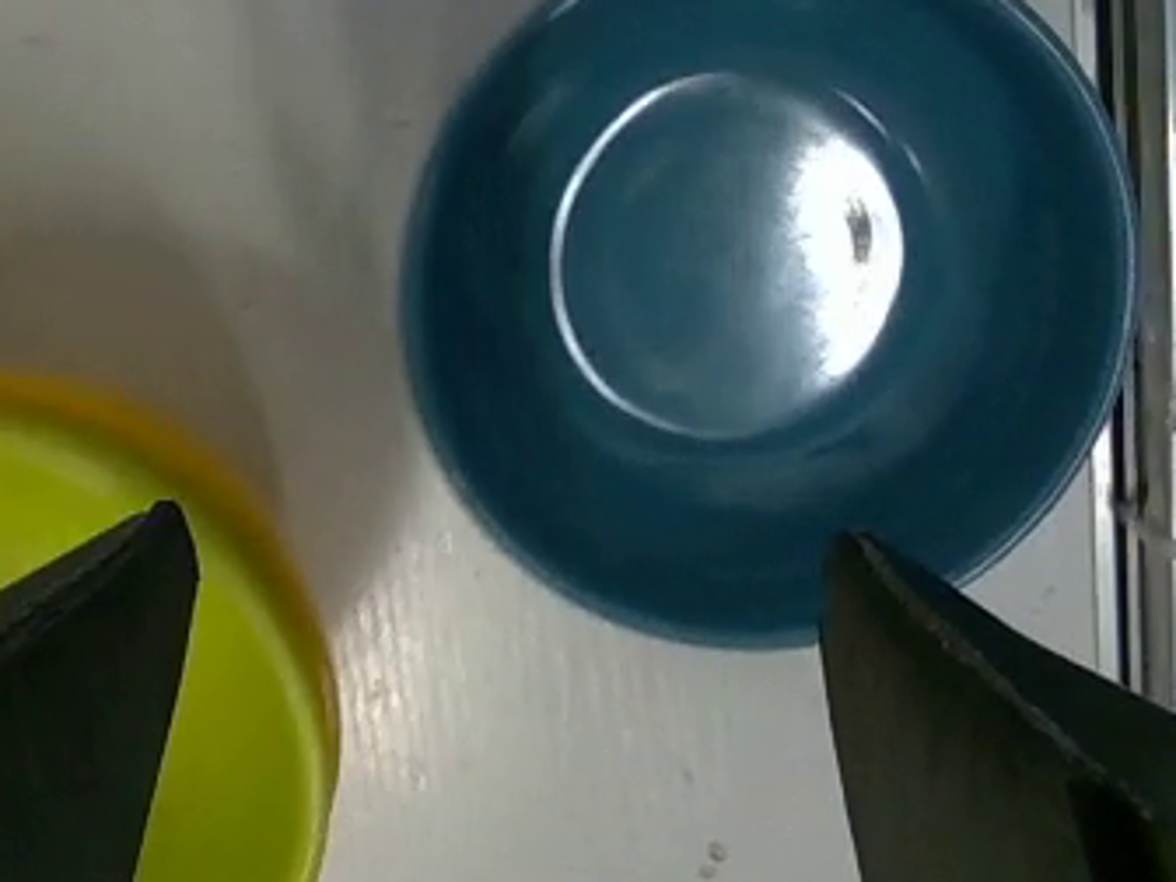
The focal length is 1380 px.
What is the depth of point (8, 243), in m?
0.248
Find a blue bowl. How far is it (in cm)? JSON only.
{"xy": [768, 264], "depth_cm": 25.1}
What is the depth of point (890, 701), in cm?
11.9
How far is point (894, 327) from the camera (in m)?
0.254
